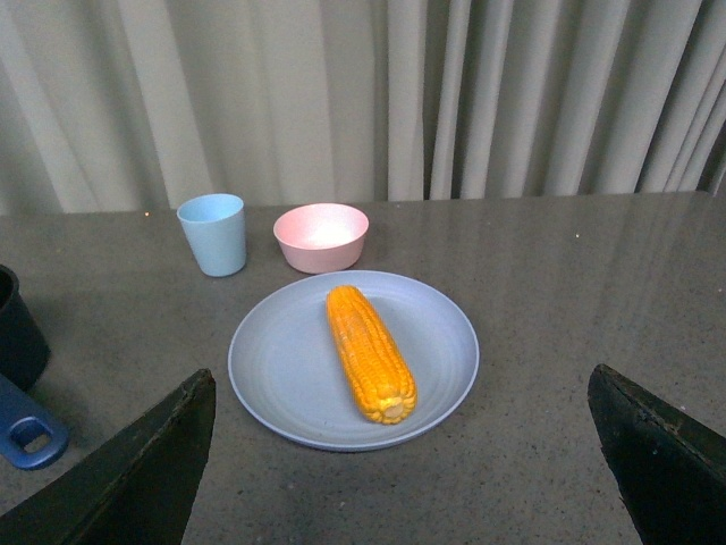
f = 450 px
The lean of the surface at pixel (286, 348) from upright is 85 deg.
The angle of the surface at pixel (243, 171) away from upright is 0 deg.
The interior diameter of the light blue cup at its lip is 7 cm.
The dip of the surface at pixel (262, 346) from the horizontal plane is 29 deg.
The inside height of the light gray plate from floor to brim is 2 cm.
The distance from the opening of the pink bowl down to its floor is 4 cm.
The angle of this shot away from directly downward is 57 deg.
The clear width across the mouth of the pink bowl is 11 cm.
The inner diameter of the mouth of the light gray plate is 21 cm.
